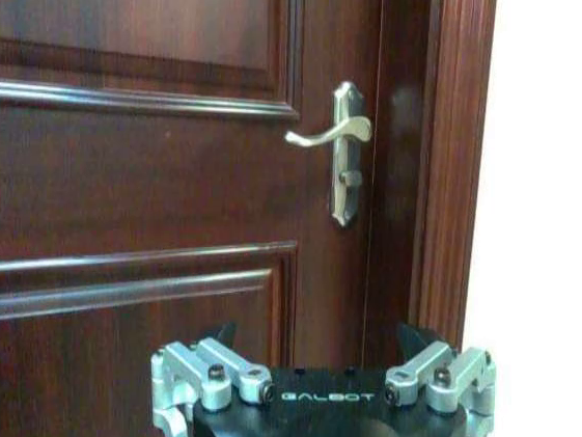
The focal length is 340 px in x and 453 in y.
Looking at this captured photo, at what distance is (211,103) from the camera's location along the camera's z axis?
426mm

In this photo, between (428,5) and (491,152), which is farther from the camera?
(491,152)

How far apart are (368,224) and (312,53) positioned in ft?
0.678

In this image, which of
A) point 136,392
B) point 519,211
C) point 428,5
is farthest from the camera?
point 519,211

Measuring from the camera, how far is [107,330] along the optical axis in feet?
1.390

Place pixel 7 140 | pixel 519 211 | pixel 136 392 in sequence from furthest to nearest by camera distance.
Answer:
pixel 519 211
pixel 136 392
pixel 7 140

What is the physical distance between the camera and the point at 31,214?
0.380 metres

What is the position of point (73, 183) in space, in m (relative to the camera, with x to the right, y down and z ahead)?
(-0.246, -0.030, 0.388)

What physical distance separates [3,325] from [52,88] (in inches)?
8.10

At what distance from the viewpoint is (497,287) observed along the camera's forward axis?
50.1 centimetres

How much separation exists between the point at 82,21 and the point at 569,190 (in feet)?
2.301

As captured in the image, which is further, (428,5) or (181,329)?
(181,329)

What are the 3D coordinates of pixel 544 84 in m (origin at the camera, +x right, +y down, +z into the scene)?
(0.368, -0.146, 0.477)

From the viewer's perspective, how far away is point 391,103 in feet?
1.540

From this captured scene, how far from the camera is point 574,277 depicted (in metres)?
0.559

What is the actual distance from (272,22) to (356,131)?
0.152 m

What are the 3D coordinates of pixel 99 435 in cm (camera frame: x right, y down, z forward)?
(-24.6, 20.9, 44.0)

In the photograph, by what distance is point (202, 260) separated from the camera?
45.1 cm

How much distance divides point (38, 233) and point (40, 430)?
0.183 meters

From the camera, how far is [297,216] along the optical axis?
486 mm

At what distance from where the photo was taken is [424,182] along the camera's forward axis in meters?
0.427

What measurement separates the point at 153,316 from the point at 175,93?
0.697 ft

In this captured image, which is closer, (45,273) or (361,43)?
(45,273)
